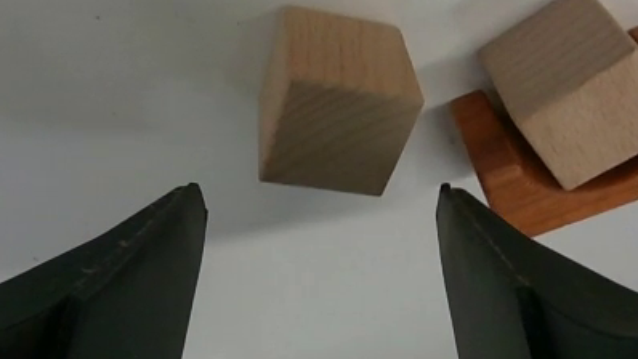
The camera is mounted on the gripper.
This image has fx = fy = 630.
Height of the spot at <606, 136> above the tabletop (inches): 1.2
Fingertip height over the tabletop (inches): 1.0
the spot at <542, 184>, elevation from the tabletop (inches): 1.1
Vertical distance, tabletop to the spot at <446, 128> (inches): 0.0
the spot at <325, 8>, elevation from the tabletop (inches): 0.0
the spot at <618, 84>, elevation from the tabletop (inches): 1.1
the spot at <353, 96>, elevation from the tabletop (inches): 1.1
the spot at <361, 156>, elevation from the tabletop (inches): 1.1
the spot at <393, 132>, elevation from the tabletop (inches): 1.1
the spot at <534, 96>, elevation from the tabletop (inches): 1.0
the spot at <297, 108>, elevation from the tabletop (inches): 1.1
